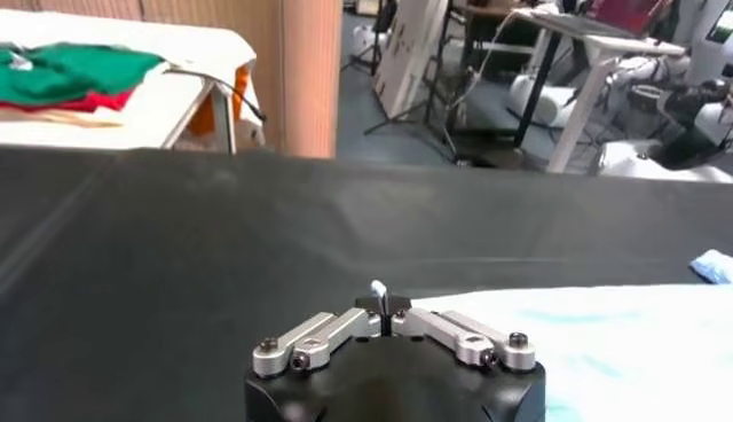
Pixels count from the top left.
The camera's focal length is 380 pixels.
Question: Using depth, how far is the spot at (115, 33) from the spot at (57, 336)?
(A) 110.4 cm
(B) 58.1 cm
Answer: (B)

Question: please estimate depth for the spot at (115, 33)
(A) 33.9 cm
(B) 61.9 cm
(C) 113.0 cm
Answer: (B)

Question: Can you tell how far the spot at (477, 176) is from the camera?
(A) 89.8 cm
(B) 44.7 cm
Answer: (B)

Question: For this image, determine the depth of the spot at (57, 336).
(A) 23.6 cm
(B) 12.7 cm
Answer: (A)

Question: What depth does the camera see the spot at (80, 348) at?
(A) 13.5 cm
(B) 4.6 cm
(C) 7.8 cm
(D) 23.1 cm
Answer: (D)

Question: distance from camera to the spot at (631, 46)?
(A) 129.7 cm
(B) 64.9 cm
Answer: (A)

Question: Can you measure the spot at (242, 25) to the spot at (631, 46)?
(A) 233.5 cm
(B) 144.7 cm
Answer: (B)

